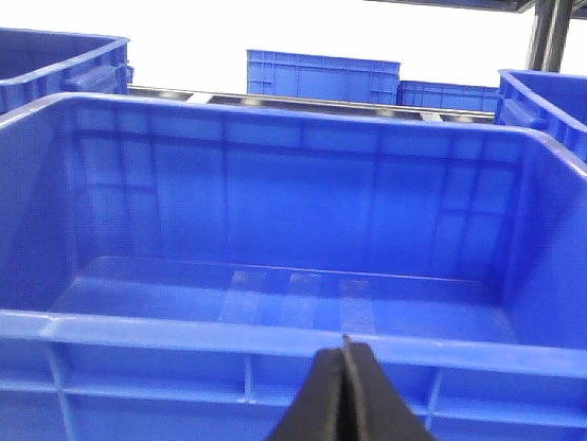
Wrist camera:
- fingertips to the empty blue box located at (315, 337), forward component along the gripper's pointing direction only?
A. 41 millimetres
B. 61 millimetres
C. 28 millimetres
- B
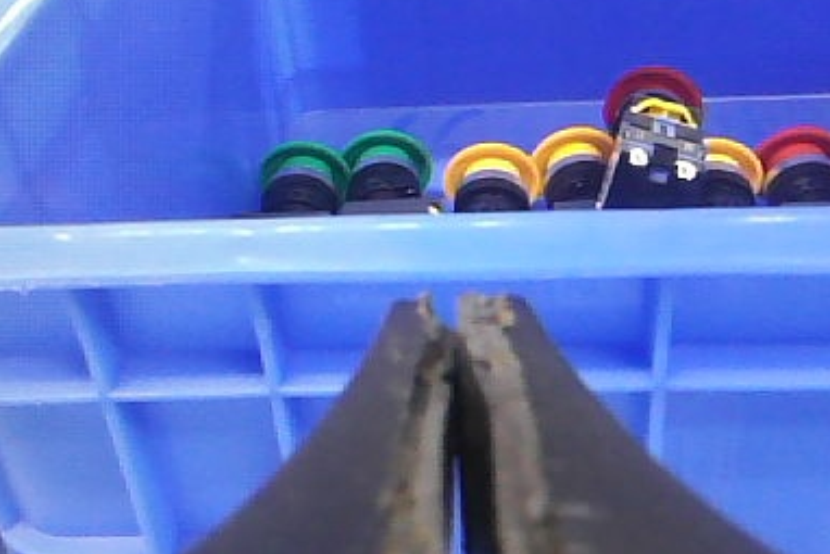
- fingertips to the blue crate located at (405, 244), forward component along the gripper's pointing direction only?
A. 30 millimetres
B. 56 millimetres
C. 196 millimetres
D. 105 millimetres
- B
